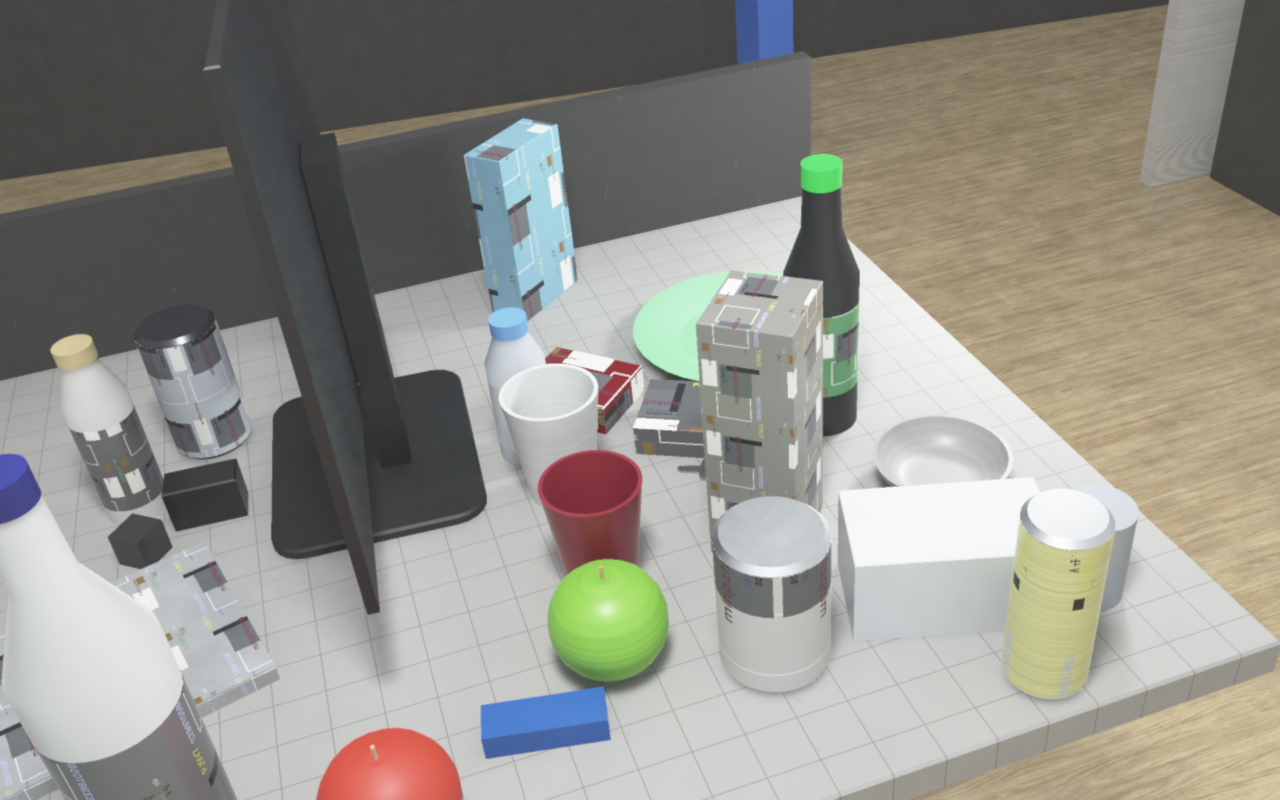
distance camera to the bottle at (841, 286) (millimeters) = 922
true distance the block at (205, 494) to the box at (762, 391) (millimeters) = 463
the bottle at (841, 286) distance from the spot at pixel (579, 277) (millimeters) = 401
shallower of the box at (762, 391) and the block at (205, 494) = box
the spot at pixel (822, 45)-the spot at pixel (523, 137) closer to camera = spot at pixel (523, 137)
range to the spot at pixel (579, 277) (millimeters) = 1257
